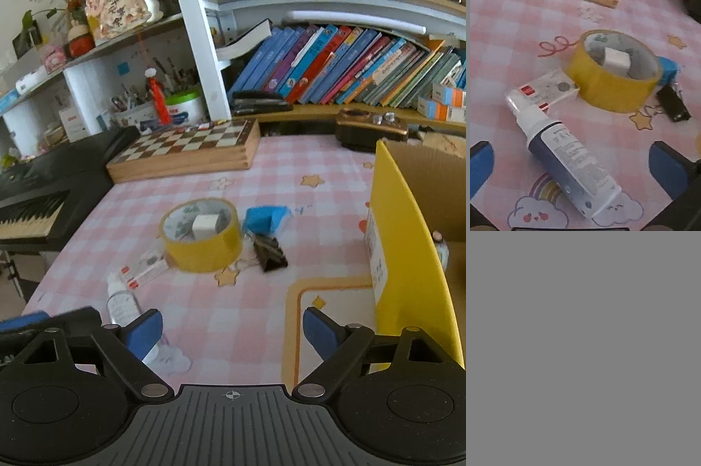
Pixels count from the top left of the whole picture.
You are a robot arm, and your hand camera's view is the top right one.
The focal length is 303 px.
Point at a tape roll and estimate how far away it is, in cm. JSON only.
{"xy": [615, 76], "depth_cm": 26.8}
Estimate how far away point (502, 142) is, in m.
0.231
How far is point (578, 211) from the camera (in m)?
0.204
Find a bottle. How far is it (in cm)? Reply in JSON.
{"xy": [568, 161], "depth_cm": 20.0}
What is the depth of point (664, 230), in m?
0.061
